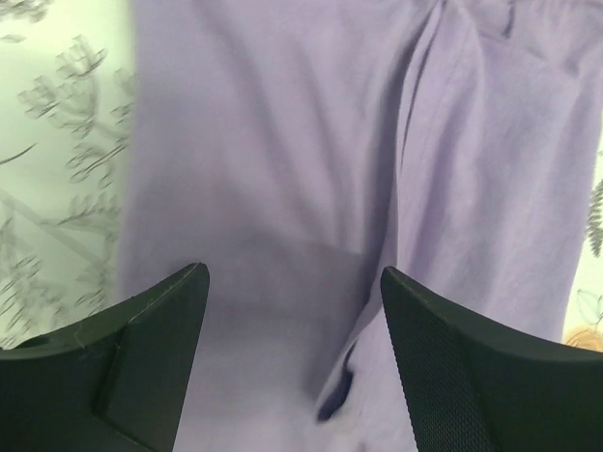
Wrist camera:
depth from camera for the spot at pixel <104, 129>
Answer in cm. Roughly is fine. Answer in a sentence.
The camera is separated from the spot at pixel <104, 129> by 14cm.
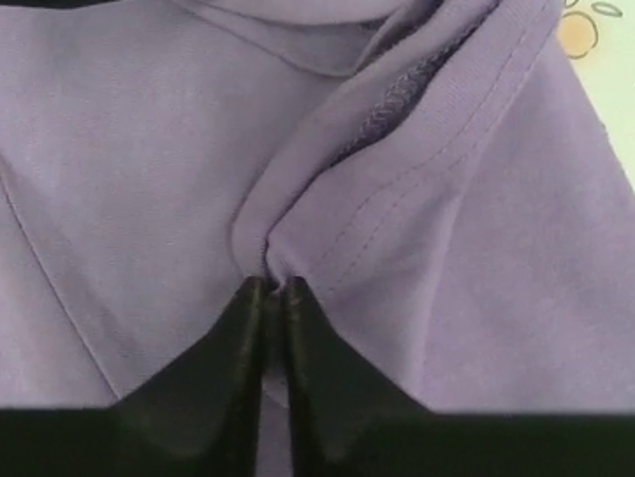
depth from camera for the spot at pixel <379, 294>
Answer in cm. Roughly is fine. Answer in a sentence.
The camera is separated from the spot at pixel <379, 294> by 15cm.
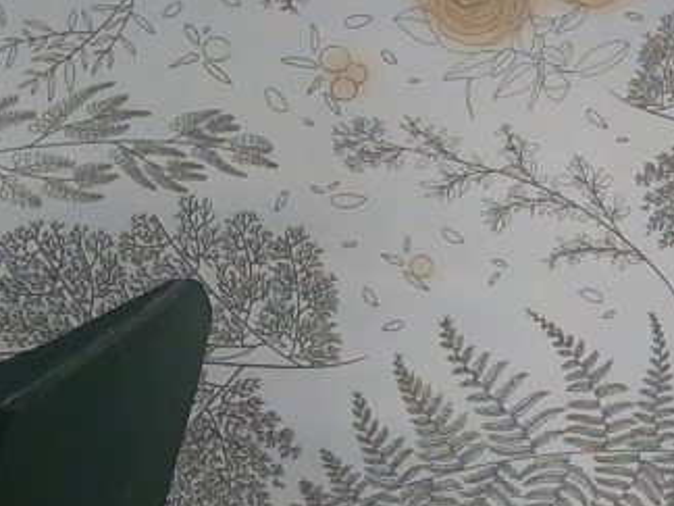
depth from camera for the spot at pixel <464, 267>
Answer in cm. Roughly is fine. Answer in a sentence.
The camera is separated from the spot at pixel <464, 267> by 27cm.
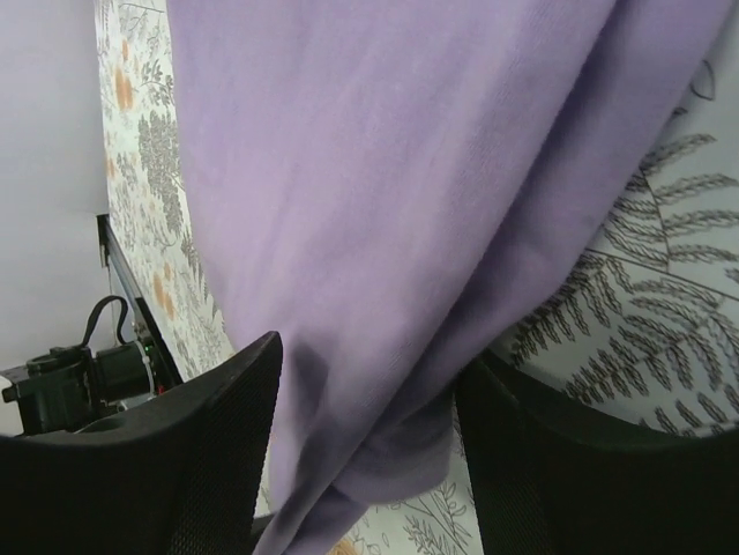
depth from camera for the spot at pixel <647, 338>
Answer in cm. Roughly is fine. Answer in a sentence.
The camera is separated from the spot at pixel <647, 338> by 10cm.
